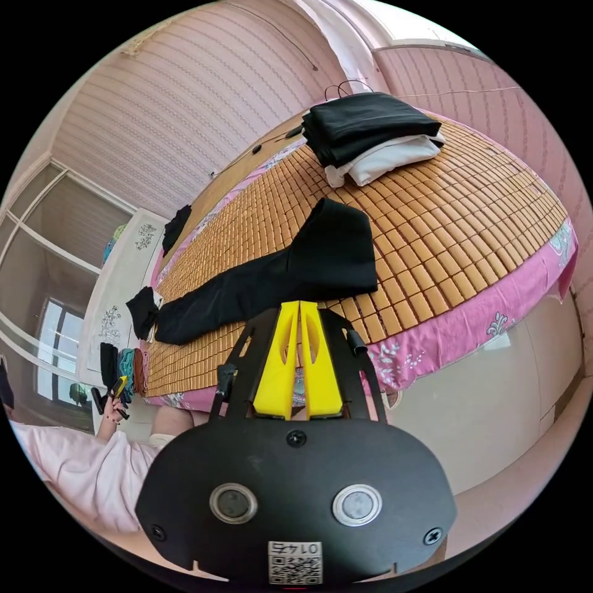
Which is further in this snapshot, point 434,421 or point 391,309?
point 434,421

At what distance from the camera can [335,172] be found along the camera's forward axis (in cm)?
32.9

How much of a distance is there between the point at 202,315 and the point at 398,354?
48.4 centimetres

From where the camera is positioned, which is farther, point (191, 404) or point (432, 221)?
point (191, 404)

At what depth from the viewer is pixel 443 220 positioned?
21.5 centimetres

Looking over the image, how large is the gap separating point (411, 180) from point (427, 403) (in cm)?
75.5

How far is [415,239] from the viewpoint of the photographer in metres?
0.24

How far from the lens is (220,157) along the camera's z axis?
1.27 metres

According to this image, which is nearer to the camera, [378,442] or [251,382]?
[378,442]

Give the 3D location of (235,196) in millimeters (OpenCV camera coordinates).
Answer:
(-320, -553, 771)

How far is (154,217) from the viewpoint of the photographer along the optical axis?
1477 mm

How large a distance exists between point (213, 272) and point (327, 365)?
2.057ft

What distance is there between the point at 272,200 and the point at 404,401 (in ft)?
3.00

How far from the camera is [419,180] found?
0.26 meters

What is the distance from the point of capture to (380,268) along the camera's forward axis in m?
0.26

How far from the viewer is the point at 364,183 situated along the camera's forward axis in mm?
315

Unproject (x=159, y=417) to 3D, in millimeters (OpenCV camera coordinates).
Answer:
(-553, 459, 476)
